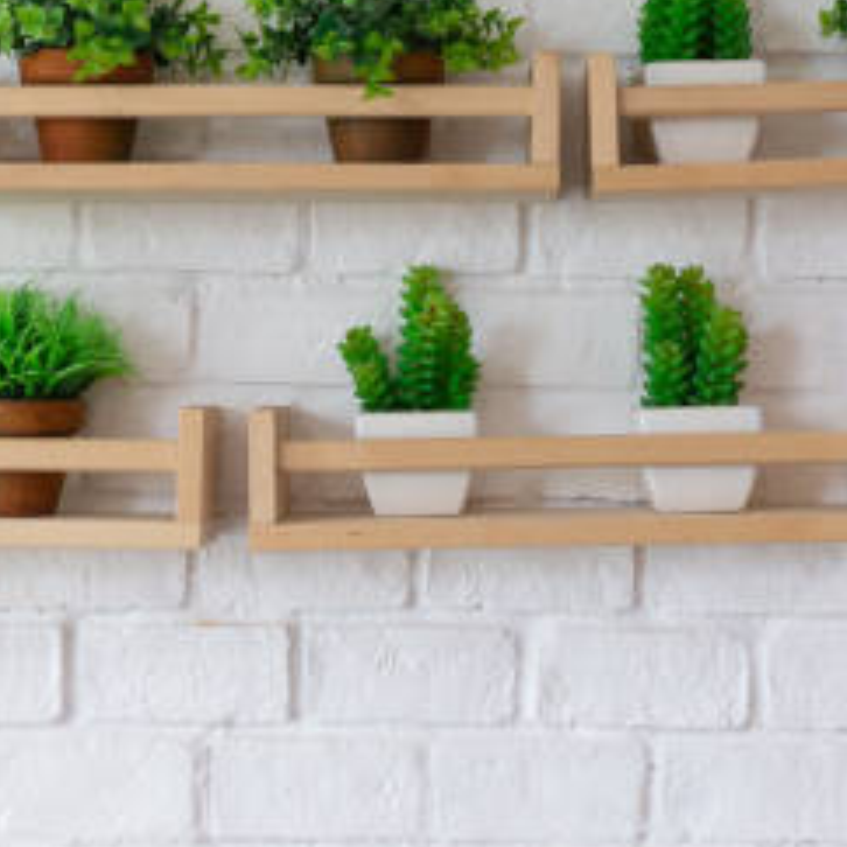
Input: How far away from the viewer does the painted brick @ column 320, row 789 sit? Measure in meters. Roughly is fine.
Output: 1.33 meters
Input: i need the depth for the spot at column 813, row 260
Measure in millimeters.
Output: 1355 millimeters
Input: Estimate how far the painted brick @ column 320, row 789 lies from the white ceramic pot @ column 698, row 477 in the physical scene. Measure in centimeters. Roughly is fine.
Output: 30 centimeters
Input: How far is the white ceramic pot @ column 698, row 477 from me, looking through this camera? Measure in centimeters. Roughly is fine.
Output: 128 centimeters
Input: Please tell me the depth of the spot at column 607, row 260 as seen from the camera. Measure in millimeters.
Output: 1354 millimeters
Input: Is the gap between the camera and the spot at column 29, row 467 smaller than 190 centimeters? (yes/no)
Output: Yes
